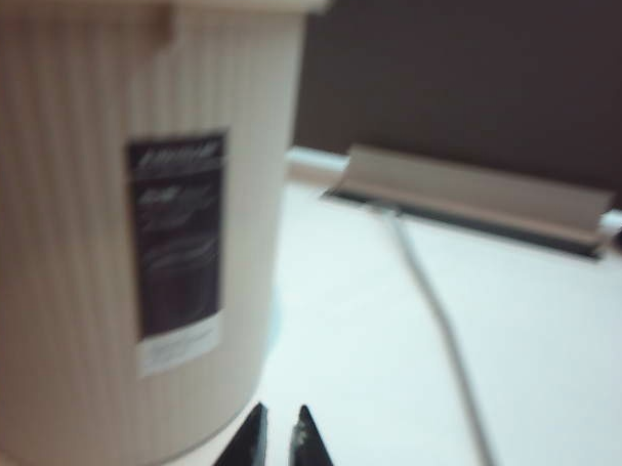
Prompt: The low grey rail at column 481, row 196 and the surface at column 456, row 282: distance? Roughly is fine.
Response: approximately 239 mm

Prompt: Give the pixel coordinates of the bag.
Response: not in view

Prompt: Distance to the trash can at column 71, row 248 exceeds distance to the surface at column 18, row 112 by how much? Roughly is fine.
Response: approximately 30 mm

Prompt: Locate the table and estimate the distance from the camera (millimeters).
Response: column 400, row 349, 381 mm

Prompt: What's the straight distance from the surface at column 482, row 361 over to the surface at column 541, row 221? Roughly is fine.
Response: approximately 343 mm

